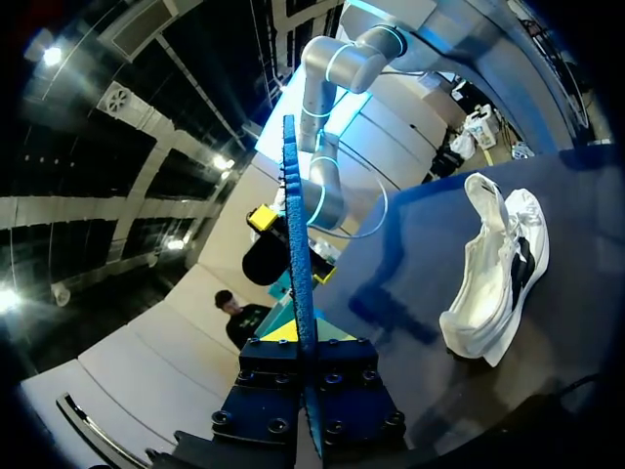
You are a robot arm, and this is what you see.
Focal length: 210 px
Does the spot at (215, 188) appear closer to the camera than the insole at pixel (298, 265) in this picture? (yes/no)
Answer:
No
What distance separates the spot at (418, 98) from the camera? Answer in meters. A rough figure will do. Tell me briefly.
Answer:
Looks like 2.2 meters.
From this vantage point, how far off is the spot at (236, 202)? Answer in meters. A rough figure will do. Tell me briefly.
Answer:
About 2.4 meters from the camera.
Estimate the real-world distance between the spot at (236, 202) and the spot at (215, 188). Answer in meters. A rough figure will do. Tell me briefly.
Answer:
Around 3.1 meters, point to point.
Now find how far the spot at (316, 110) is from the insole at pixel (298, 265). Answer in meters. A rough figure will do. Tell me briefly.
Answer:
Estimated: 0.5 meters.
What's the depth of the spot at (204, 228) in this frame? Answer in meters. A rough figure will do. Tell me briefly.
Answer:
Approximately 5.1 meters.
